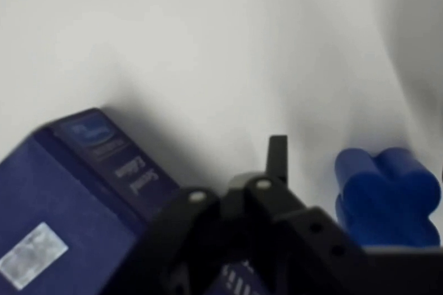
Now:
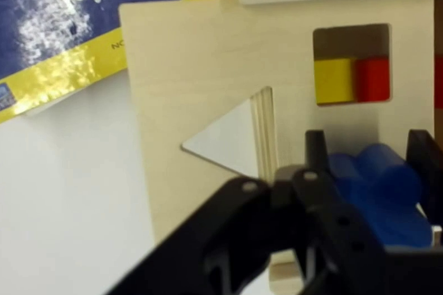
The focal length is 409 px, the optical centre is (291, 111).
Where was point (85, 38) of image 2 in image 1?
out of view
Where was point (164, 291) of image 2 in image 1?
on the gripper
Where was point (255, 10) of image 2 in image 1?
out of view
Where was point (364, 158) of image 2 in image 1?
moved
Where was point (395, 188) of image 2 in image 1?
moved
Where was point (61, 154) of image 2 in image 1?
out of view
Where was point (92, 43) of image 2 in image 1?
out of view
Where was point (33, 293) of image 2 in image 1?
out of view
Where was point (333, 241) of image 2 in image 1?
on the gripper
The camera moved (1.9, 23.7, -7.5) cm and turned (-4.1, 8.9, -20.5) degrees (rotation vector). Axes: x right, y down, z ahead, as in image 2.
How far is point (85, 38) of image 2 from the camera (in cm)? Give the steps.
Match in image 1: out of view, so can't triangulate
Estimated depth ≈ 25.0 cm
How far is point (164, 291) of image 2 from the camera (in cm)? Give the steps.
Match in image 1: it moves with the camera, so can't triangulate
Estimated depth ≈ 8.2 cm
